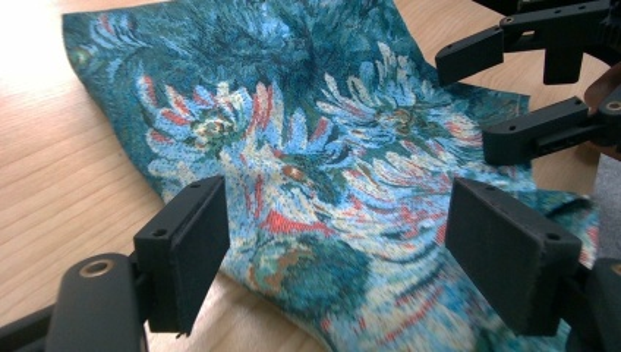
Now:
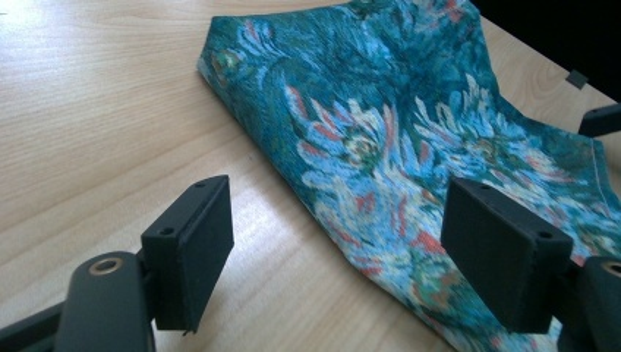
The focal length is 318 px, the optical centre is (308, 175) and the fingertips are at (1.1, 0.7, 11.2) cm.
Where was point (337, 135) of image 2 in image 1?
[187, 119]
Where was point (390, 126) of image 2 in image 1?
[263, 105]
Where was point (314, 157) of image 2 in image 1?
[160, 145]
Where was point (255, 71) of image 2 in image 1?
[106, 64]
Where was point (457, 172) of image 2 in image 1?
[356, 146]
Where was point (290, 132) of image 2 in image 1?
[140, 122]
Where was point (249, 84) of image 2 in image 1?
[98, 78]
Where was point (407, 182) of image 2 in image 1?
[268, 160]
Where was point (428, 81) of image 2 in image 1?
[337, 55]
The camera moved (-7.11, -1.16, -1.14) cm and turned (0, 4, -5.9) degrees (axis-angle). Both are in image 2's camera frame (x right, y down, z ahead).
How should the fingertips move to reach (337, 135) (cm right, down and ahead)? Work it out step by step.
In image 1: (187, 119)
Lens distortion: small
Corrected for the turn = (187, 119) rotated by (0, -4, 5.9) degrees = (168, 104)
Shift in x = 168 − 337 = -169 px
Pixels from centre = 168 − 308 = -140 px
Depth = (focal length × move right − pixels from centre × move ahead) / shift = (318 × (-7.11) − (-140) × (-1.14)) / (-169) = (-2260.98 − 159.6) / (-169) = -2420.58 / (-169) = 14.3 cm
Right of the camera = (x − centre x) × depth / focal length = (337 − 308) × 14.3 / 318 = 1.3 cm
Down from the camera = (y − centre y) × depth / focal length = (135 − 175) × 14.3 / 318 = -1.8 cm
Offset = (right, down, depth) − fingertips = (1.3, -1.8, 14.3) − (1.1, 0.7, 11.2) = (0.2, -2.5, 3.1) cm
Between the fingers? no
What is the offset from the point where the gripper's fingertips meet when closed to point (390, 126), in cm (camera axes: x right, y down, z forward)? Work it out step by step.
In image 1: (263, 105)
Lens distortion: small
Corrected for the turn = (263, 105) rotated by (0, -4, 5.9) degrees = (248, 99)
Shift in x = 248 − 390 = -142 px
Pixels from centre = 248 − 308 = -60 px
Depth = (focal length × move right − pixels from centre × move ahead) / shift = (318 × (-7.11) − (-60) × (-1.14)) / (-142) = (-2260.98 − 68.4) / (-142) = -2329.38 / (-142) = 16.4 cm
Right of the camera = (x − centre x) × depth / focal length = (390 − 308) × 16.4 / 318 = 4.2 cm
Down from the camera = (y − centre y) × depth / focal length = (126 − 175) × 16.4 / 318 = -2.5 cm
Offset = (right, down, depth) − fingertips = (4.2, -2.5, 16.4) − (1.1, 0.7, 11.2) = (3.1, -3.2, 5.2) cm
Between the fingers? no
